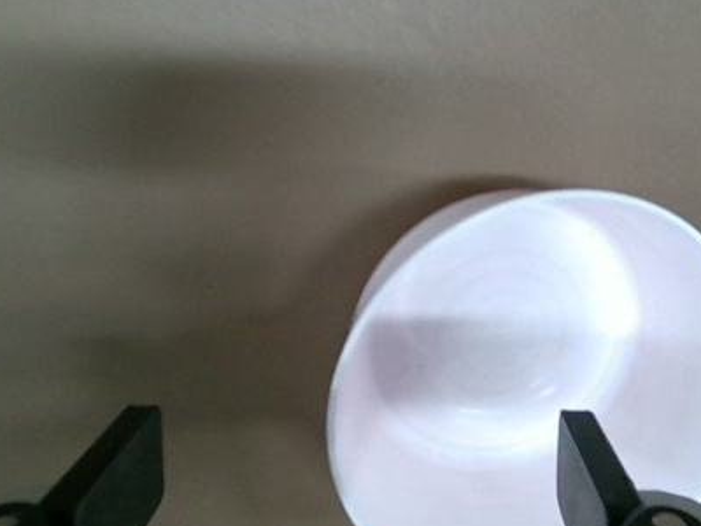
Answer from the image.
What lateral offset do the fingertips have to make up to be aligned with the white bowl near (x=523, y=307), in m? 0.049 right
Vertical misalignment, gripper frame, to the white bowl: how much and which way, in m? 0.011 up
Work out how far the white bowl is from the camera's viewpoint. Report lengths in m. Number only. 0.223
